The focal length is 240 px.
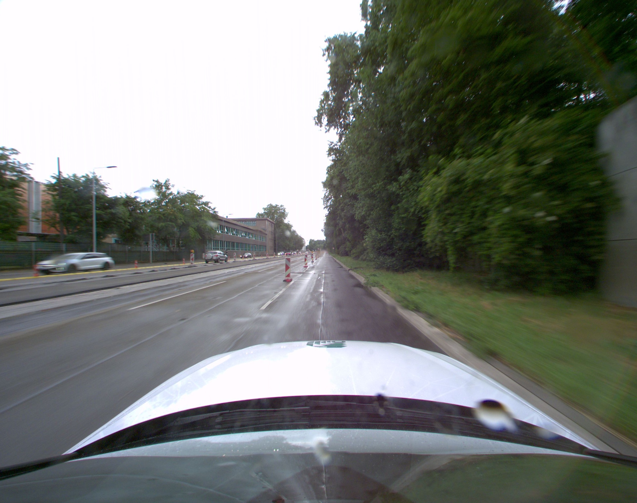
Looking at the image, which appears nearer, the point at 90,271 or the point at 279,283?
the point at 279,283

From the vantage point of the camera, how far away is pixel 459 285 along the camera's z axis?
8.88 m

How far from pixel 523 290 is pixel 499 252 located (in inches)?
96.9

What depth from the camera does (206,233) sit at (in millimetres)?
48564

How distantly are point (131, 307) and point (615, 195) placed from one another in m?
12.5

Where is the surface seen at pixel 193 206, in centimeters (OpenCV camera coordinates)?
(-2463, -822, 4515)

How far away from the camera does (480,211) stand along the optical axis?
6958mm

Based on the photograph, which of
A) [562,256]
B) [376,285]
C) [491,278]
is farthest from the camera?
[376,285]

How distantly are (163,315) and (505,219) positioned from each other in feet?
29.5

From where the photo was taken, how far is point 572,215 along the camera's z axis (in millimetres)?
6313

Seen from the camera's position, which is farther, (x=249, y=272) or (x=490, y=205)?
(x=249, y=272)

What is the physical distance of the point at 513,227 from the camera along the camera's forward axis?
20.2ft

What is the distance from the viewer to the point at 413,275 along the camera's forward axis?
456 inches

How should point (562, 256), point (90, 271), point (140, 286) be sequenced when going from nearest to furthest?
point (562, 256) → point (140, 286) → point (90, 271)

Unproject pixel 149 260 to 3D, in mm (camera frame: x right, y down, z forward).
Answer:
(-26246, 1573, 36104)

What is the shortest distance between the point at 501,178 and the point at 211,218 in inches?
1890

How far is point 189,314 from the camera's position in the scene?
607cm

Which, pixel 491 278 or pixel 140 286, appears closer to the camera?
pixel 491 278

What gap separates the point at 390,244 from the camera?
14.8 metres

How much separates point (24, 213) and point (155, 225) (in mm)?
18594

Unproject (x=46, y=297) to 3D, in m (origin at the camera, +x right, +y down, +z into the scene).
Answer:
(-9.11, 1.55, 7.87)

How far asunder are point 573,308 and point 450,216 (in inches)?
140

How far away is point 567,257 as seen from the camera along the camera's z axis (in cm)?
756
